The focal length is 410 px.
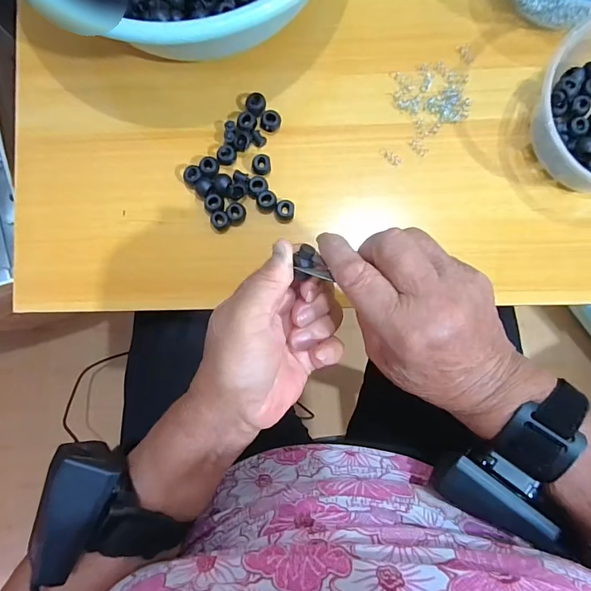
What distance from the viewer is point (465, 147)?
37.2cm

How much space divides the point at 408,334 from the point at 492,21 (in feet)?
1.086

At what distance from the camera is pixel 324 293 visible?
10.29 inches

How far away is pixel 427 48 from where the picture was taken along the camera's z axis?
37.8cm

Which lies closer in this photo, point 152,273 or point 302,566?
point 302,566

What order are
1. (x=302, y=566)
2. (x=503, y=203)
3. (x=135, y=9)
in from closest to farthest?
(x=302, y=566) → (x=135, y=9) → (x=503, y=203)

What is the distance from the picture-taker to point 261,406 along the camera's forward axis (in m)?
0.248

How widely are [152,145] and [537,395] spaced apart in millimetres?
363

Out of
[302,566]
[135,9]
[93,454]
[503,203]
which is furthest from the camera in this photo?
[503,203]

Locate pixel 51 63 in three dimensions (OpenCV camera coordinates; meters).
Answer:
(-0.236, -0.223, 0.392)

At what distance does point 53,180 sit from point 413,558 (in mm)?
403

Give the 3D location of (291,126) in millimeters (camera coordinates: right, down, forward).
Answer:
(-4, -152, 374)

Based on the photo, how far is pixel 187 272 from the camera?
363 millimetres

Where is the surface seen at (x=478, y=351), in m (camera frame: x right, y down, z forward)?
(0.102, 0.032, 0.231)

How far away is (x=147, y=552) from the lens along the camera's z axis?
9.39 inches

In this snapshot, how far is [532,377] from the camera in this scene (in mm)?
245

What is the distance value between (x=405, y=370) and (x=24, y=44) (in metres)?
0.451

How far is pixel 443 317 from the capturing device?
0.210 m

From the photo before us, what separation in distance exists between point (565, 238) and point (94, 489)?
0.407 meters

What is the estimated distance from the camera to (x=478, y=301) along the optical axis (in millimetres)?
223

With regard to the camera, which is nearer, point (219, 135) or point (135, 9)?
point (135, 9)

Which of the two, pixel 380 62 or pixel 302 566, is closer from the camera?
pixel 302 566

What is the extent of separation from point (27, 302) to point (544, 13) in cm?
51.2
